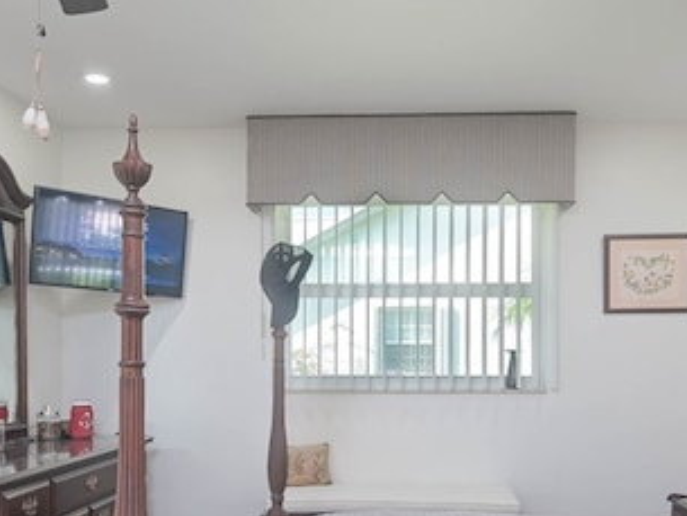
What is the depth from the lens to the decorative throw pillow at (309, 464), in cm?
397.9
